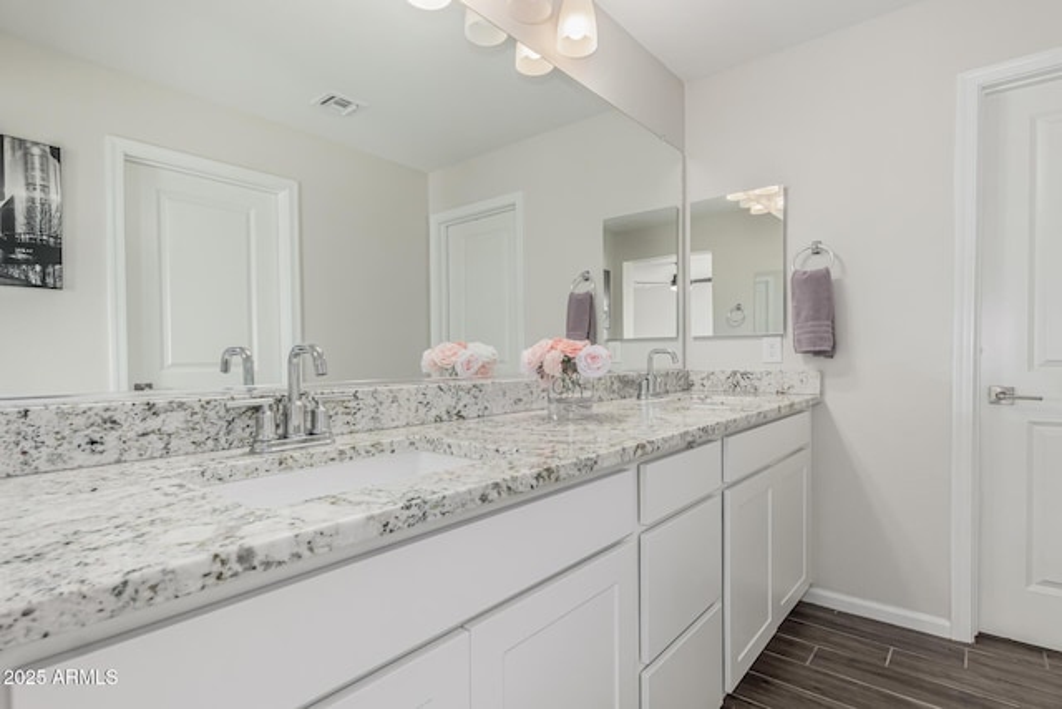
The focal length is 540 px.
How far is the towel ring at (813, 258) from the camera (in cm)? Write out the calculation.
Edge pixels: (791, 265), (839, 266)
Physical size ~ 19.4 cm
Apparent size = sqrt((839 - 791)**2 + (266 - 265)**2) = 48 px
Distance from the camera = focal length * physical size / apparent size = 540 * 19.4 / 48 = 218.2 cm
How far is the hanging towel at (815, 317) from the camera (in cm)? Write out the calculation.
Edge pixels: (812, 268), (814, 355)
Physical size ~ 33.7 cm
Apparent size = sqrt((814 - 812)**2 + (355 - 268)**2) = 87 px
Distance from the camera = focal length * physical size / apparent size = 540 * 33.7 / 87 = 209.2 cm
